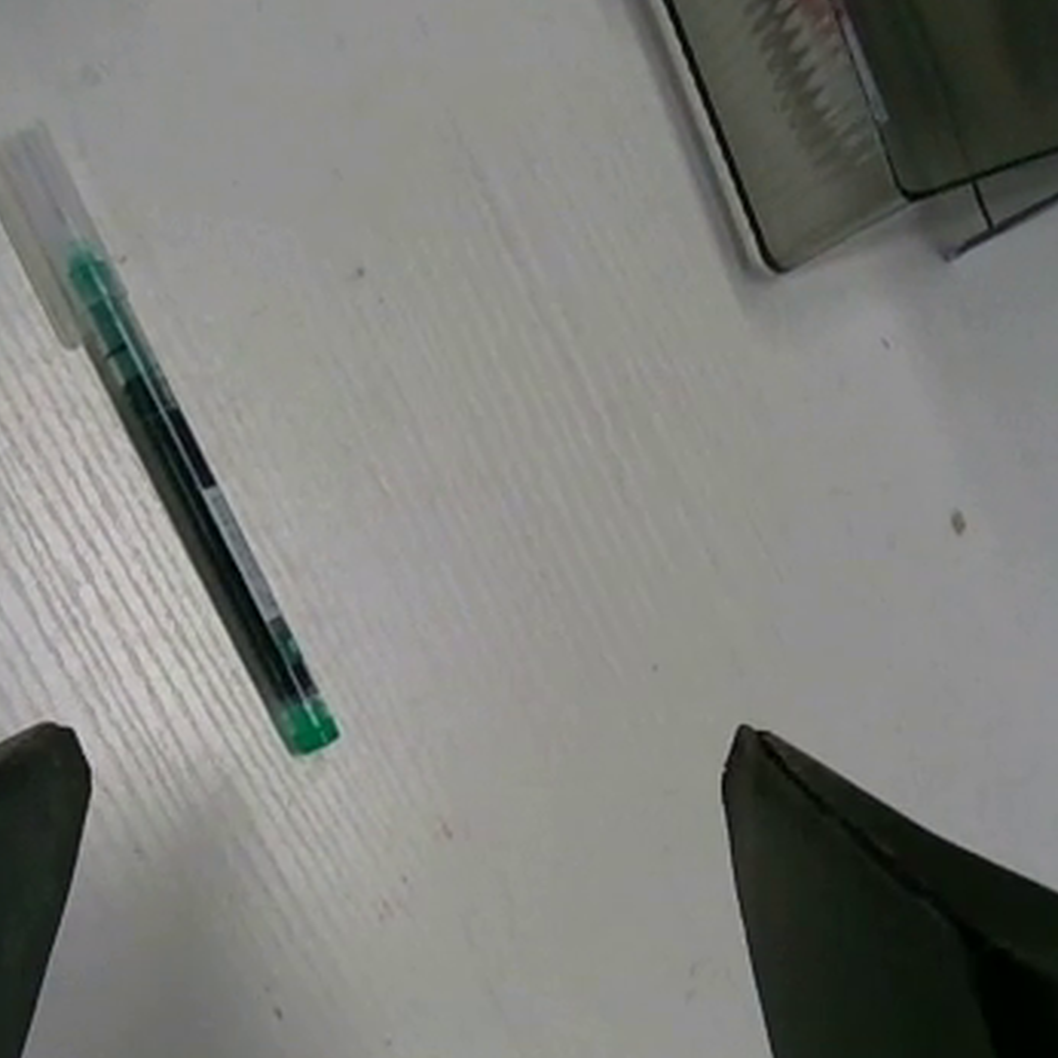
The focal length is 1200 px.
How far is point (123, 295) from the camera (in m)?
0.248
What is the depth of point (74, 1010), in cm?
23.1
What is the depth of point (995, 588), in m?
0.347
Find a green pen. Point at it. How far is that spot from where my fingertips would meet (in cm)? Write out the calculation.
Where the fingertips would meet: pixel (402, 760), depth ≈ 14.9 cm
Green pen: pixel (19, 166), depth ≈ 24.6 cm
Forward = object depth − fingertip depth = 24.6 − 14.9 = 9.7 cm
Right of the fingertips ≈ -8.3 cm
Down from the fingertips ≈ -11.2 cm
Straight-line distance = √(forward² + right² + down²) = √(9.7² + (-8.3)² + (-11.2)²) = 17.0 cm
